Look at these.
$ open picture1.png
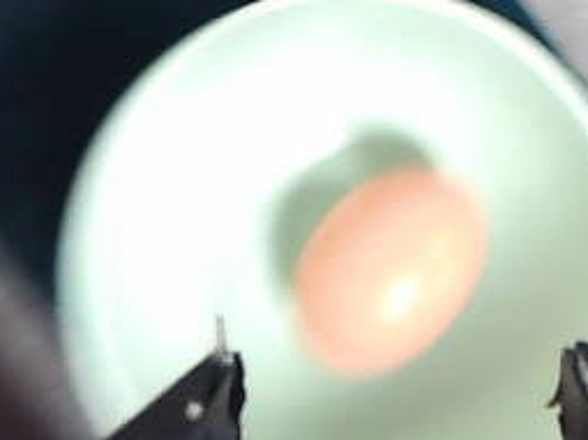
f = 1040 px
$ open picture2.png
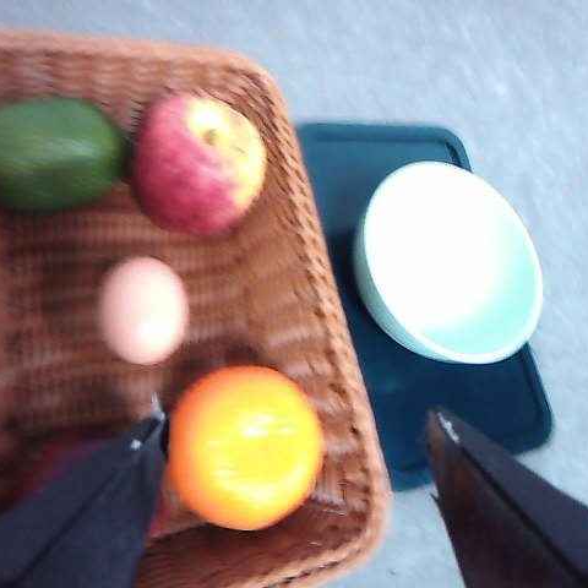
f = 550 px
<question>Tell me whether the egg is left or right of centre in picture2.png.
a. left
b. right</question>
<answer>a</answer>
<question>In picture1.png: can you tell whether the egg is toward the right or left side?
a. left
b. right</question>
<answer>b</answer>
